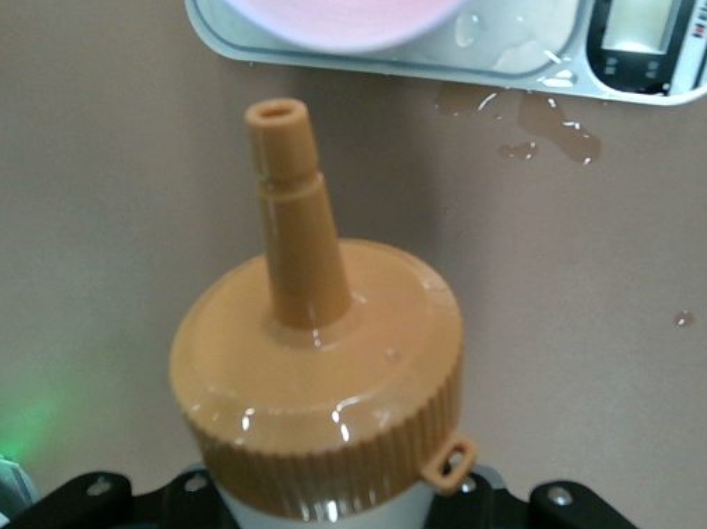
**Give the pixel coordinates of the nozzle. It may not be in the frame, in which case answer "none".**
(286, 177)

